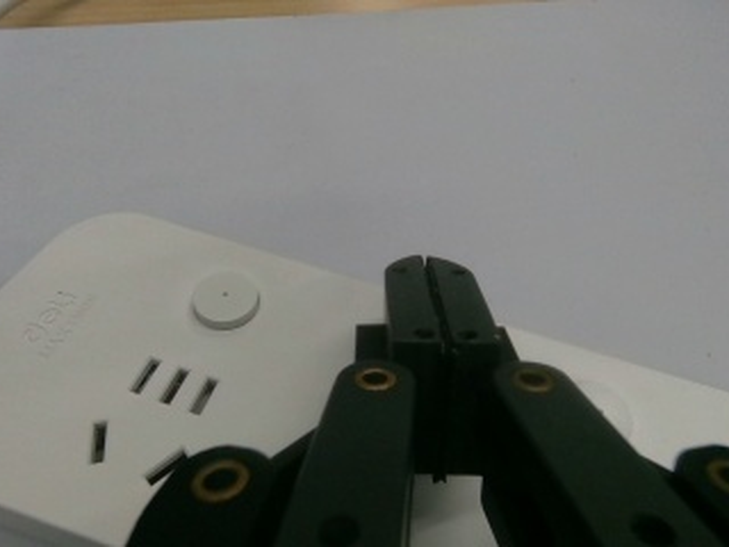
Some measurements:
The 3D distance between the power strip seen at (158,347) and the round button seen at (226,295) comes to 2 cm.
